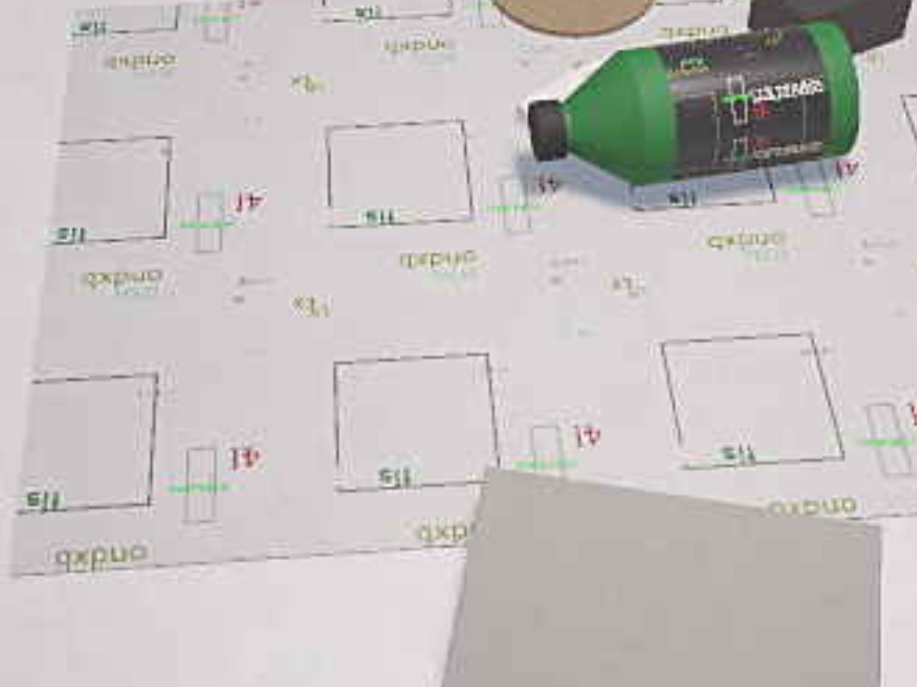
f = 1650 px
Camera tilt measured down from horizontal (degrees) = 53
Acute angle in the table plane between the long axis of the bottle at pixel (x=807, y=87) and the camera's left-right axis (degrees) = 11
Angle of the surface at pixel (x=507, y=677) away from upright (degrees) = 90
